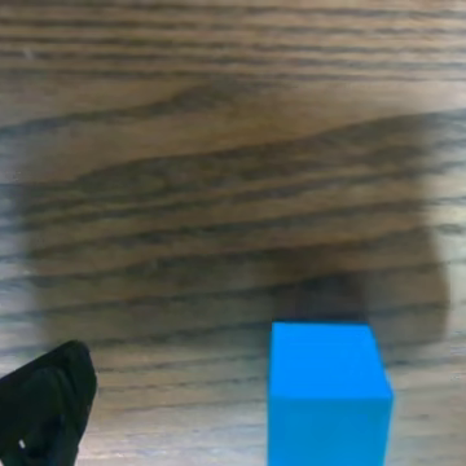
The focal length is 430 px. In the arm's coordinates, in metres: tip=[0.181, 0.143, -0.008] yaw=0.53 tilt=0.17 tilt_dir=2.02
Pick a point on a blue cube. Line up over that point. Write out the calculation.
Blue cube: pixel (329, 387)
Going straight down, the gripper lands at: (284, 367)
Error right in the picture ≈ 0.010 m
Error up in the picture ≈ 0.003 m
Picture right, in the arm's axes = (cos(yaw), sin(yaw)) = (cos(0.53), sin(0.53)) = (0.863, 0.506)
Picture up, in the arm's axes = (-sin(yaw), cos(yaw)) = (-0.506, 0.863)
Move = error right × picture right + error up × picture up = 0.010 × (0.863, 0.506) + 0.003 × (-0.506, 0.863) = (0.007, 0.008) m
Target = tip + move = (0.181, 0.143) + (0.007, 0.008) = (0.188, 0.151) m
Length of the move = √(0.007² + 0.008²) = 0.011 m
Lined up to begin with (within 0.02 m)? 0.011 < 0.02, so yes
